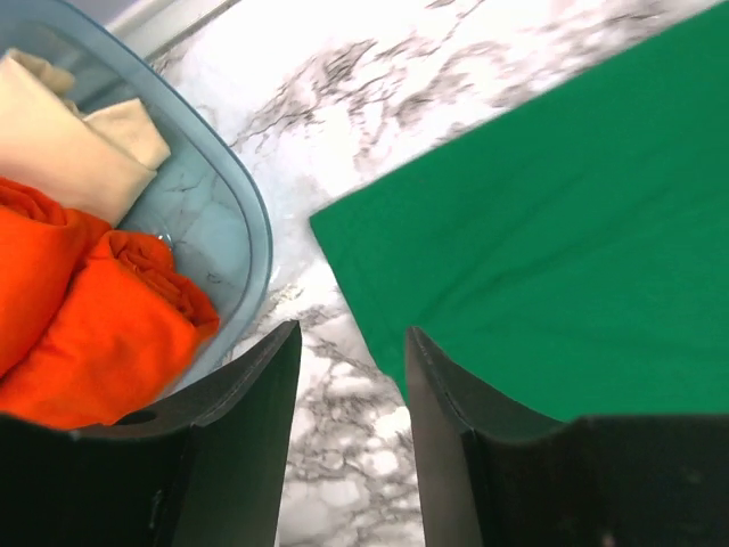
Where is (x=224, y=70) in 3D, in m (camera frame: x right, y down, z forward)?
(-0.101, -0.148, 0.314)

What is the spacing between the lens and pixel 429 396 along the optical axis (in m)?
0.089

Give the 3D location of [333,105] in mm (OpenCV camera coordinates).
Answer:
(-24, -121, 310)

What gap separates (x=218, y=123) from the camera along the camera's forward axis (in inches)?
12.61

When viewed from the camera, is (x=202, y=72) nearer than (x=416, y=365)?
No

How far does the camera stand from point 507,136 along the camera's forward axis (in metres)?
0.300

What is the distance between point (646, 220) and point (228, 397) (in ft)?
1.016

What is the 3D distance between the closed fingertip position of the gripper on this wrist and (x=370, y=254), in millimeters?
176

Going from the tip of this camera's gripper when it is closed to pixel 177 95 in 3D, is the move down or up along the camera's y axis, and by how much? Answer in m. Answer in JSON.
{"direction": "up", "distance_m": 0.118}

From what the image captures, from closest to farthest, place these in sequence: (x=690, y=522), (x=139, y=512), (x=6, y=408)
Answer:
(x=690, y=522) < (x=139, y=512) < (x=6, y=408)

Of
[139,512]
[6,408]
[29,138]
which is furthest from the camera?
[6,408]

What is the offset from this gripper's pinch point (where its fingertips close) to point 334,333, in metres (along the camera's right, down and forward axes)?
(-0.019, 0.022, 0.186)

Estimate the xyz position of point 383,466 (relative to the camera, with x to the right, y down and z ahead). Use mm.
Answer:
(12, 147, 348)

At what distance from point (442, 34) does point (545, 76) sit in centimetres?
7.4

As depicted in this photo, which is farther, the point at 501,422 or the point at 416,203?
the point at 416,203

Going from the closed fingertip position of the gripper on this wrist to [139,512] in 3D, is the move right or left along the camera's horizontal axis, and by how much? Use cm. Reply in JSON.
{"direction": "left", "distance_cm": 2.2}

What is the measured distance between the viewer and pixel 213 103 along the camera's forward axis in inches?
12.54

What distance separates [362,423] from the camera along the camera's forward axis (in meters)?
0.344

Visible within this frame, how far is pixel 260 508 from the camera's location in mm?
99

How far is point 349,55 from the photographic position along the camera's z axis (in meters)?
0.304

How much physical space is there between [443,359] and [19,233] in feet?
0.822

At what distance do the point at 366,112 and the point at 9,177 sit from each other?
230mm

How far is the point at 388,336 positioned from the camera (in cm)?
32.8

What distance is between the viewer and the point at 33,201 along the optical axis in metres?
0.267

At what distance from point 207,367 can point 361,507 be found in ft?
0.543

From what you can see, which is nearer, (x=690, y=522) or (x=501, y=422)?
(x=690, y=522)

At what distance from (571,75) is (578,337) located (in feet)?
0.582
